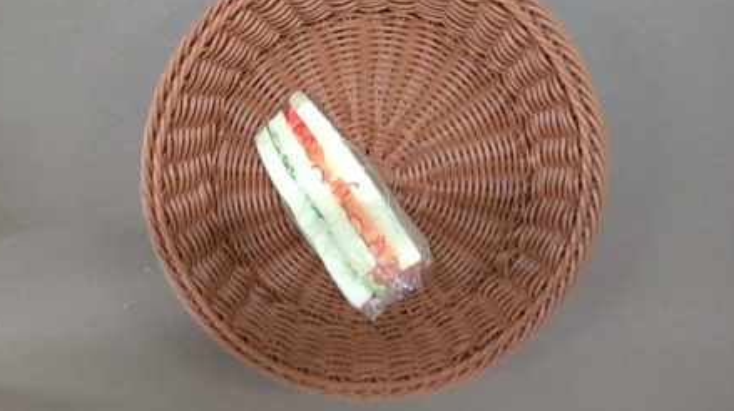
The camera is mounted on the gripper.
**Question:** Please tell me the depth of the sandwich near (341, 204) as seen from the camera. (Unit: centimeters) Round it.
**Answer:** I'd estimate 37 cm.

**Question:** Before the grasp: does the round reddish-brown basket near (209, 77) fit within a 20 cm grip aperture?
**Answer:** nope

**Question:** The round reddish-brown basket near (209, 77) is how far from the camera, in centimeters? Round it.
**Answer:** 41 cm from the camera.

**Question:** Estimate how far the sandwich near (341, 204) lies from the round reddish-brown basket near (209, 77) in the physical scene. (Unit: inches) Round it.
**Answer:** ~5 in

